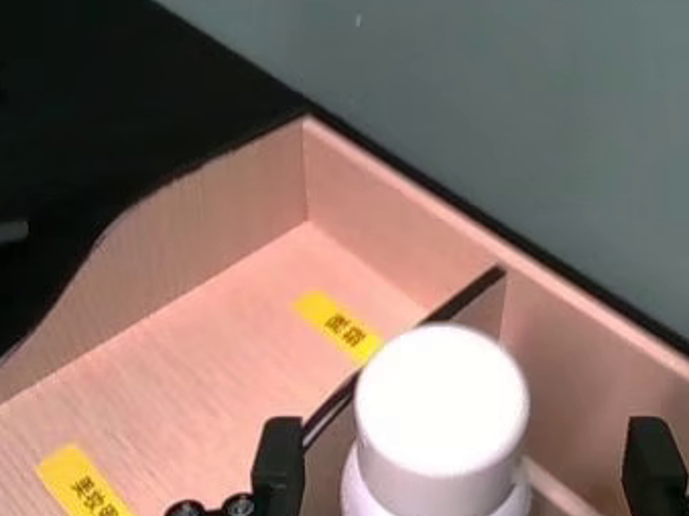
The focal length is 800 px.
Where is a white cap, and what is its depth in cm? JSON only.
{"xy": [440, 393], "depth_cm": 16.0}
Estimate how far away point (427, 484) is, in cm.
15.2
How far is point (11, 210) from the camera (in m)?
0.474
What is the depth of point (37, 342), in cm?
27.4
